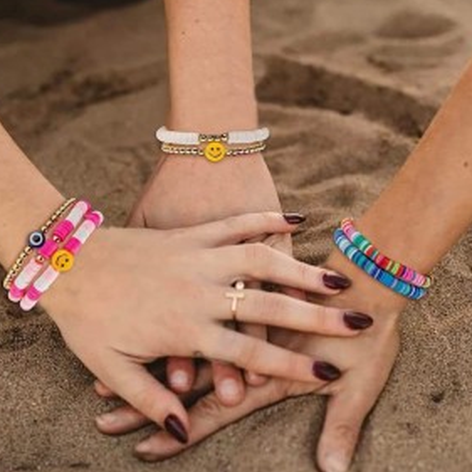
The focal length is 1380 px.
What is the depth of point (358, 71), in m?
0.98
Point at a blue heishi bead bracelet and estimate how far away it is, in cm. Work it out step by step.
Location: (375, 267)
Endpoints: (333, 237), (417, 299)
Span in pixels = sqrt((417 - 333)**2 + (299 - 237)**2) = 104 px
True span ~ 5.4 cm
Distance from the camera = focal length * true span / span in pixels = 1380 * 5.4 / 104 = 71.7 cm
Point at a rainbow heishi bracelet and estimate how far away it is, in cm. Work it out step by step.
Location: (375, 267)
Endpoints: (335, 230), (424, 294)
Span in pixels = sqrt((424 - 335)**2 + (294 - 230)**2) = 110 px
True span ~ 5.7 cm
Distance from the camera = focal length * true span / span in pixels = 1380 * 5.7 / 110 = 71.5 cm
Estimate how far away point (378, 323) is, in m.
0.71
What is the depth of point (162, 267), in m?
0.71
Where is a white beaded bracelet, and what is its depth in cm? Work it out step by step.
Location: (205, 136)
Endpoints: (157, 136), (269, 135)
Span in pixels = sqrt((269 - 157)**2 + (136 - 135)**2) = 112 px
True span ~ 6.4 cm
Distance from the camera = focal length * true span / span in pixels = 1380 * 6.4 / 112 = 78.9 cm
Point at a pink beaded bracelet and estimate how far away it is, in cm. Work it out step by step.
Location: (54, 254)
Endpoints: (15, 301), (89, 205)
Span in pixels = sqrt((89 - 15)**2 + (301 - 205)**2) = 121 px
True span ~ 6.3 cm
Distance from the camera = focal length * true span / span in pixels = 1380 * 6.3 / 121 = 71.9 cm
